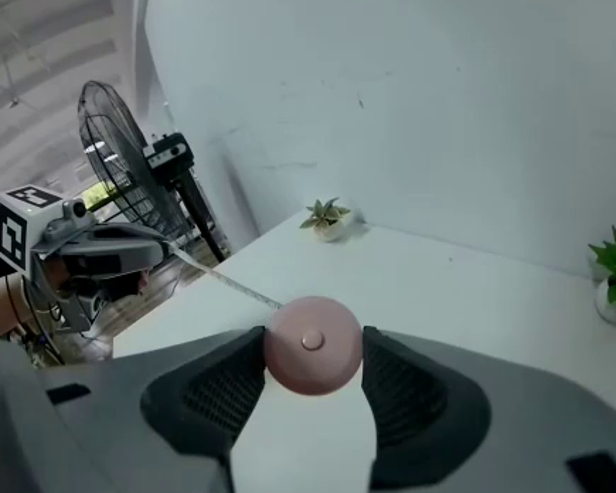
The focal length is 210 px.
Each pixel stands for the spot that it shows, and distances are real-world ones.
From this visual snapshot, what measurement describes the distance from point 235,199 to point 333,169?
73.6cm

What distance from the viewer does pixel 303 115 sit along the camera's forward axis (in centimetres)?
41.8

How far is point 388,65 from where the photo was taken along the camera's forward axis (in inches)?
9.40

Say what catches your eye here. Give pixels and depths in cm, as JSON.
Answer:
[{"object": "small round pink tape measure", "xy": [312, 347], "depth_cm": 10.1}]

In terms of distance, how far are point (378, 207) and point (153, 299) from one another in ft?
7.718

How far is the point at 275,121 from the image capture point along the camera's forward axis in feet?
1.626

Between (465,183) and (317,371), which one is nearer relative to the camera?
(317,371)

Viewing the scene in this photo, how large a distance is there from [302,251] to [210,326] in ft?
0.755

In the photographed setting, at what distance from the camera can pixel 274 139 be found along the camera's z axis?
1.785 ft

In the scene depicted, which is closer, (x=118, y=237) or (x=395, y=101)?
(x=118, y=237)

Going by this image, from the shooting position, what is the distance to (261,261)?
0.470 meters

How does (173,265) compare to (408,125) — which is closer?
(408,125)

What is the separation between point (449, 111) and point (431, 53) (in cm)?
8.3

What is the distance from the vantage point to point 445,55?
7.07 inches

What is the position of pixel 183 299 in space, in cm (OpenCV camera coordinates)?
(-26.6, 11.8, 42.6)

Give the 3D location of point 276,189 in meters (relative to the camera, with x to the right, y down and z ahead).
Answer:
(-0.103, -0.186, 0.679)

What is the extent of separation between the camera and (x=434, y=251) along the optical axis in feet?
1.106

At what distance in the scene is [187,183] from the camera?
78.7cm
